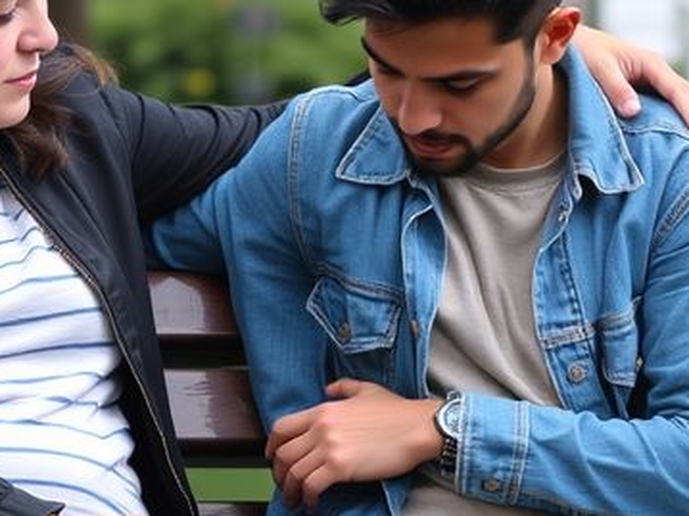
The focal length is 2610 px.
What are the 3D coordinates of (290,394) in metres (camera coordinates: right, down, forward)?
(-0.07, 0.18, 3.52)

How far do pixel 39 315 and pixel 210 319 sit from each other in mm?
390

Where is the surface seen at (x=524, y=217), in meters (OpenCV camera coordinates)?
(0.23, -0.05, 3.39)

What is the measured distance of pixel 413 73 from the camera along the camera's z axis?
3218mm

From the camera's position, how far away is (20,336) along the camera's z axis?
3.33 meters

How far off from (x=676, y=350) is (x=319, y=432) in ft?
1.51

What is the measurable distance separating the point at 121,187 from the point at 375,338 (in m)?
0.42

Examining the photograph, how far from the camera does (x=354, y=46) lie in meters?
18.9

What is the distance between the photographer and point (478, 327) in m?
3.37

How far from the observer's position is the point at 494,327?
3.39m

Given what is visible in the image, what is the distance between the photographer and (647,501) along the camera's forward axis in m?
3.24

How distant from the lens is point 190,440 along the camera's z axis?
3.63 metres

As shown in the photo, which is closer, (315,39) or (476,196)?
(476,196)

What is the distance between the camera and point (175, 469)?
3.42 meters

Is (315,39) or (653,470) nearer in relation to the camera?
(653,470)

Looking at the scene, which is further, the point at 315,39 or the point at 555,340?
the point at 315,39

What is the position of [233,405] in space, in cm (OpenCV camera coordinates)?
(-16, 21, 367)

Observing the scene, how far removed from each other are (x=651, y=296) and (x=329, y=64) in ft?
51.8

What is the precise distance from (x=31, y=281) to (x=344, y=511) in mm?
503

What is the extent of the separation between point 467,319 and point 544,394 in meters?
0.14

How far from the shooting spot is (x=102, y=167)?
3.52m
